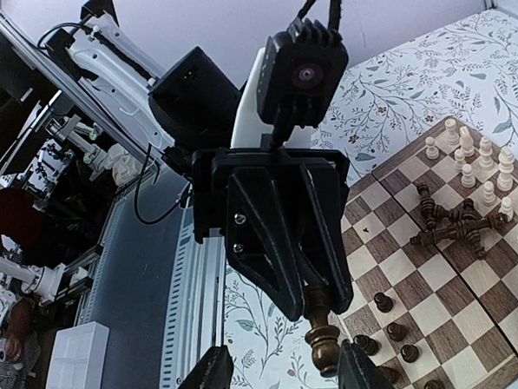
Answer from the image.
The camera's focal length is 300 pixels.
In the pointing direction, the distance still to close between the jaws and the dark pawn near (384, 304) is 5 inches.
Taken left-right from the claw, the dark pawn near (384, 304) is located 4 inches right.
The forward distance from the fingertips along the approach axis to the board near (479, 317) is 3 inches.
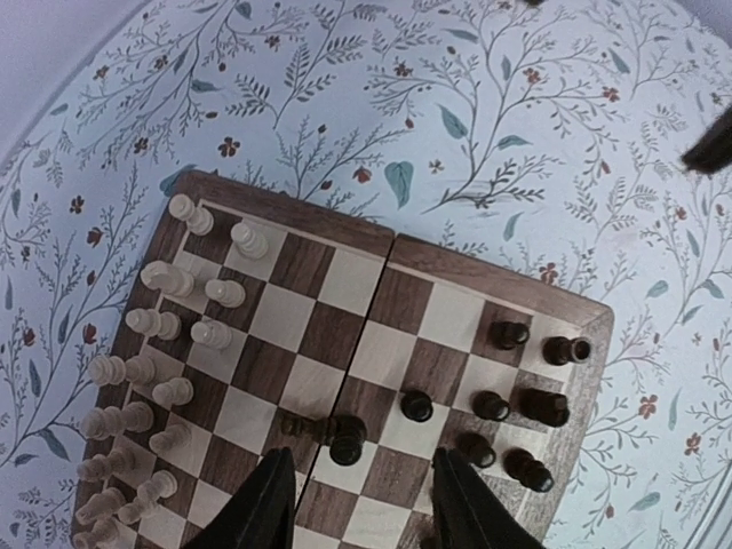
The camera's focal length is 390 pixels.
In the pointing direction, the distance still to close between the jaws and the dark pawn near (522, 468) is 2 inches.
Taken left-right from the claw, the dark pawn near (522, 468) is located 3 inches right.
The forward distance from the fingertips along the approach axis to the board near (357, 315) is 4 inches.
